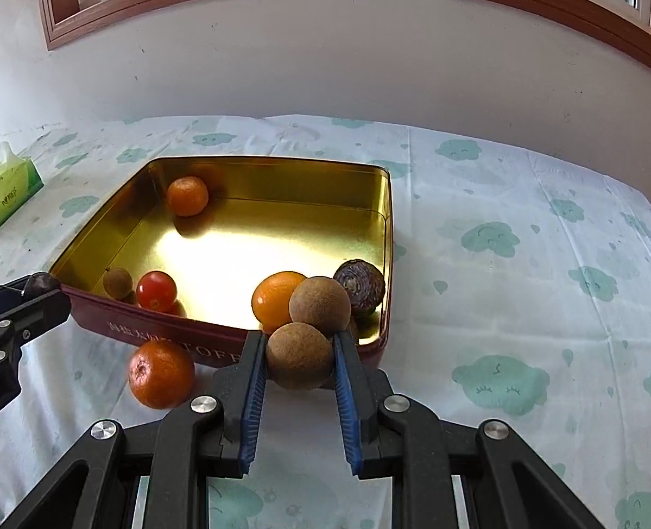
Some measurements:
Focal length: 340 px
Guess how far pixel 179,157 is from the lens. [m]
About 0.295m from the camera.
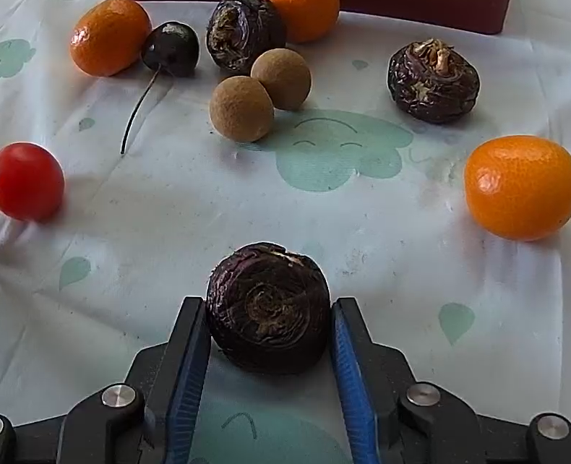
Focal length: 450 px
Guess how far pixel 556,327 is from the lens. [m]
About 0.124m from the camera.
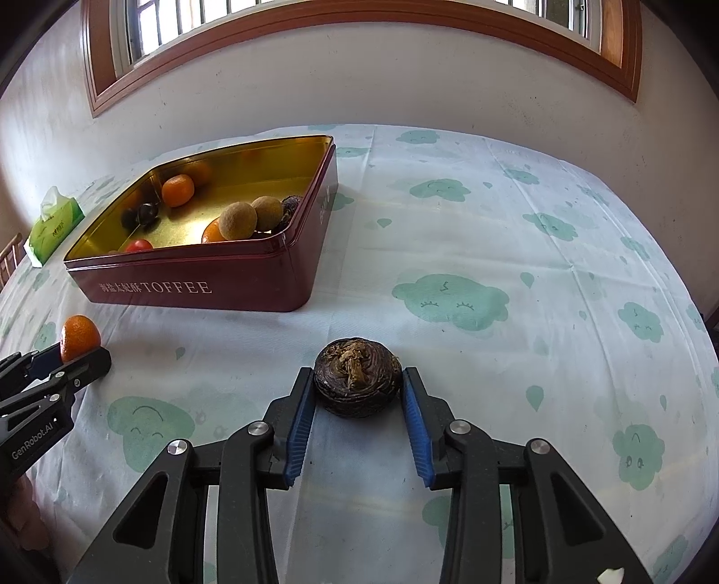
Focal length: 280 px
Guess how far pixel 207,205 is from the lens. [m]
About 0.250m from the camera.
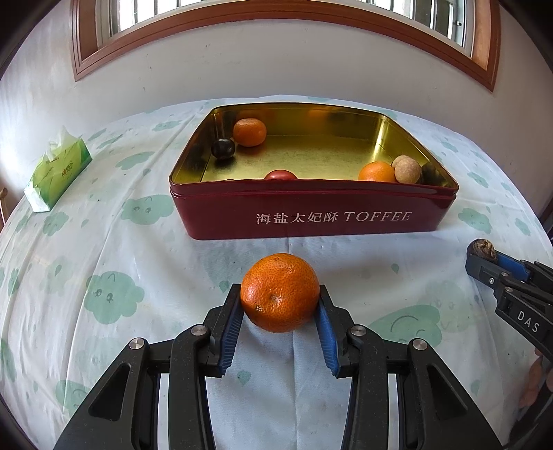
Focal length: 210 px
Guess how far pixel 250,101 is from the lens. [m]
About 0.387m from the camera.
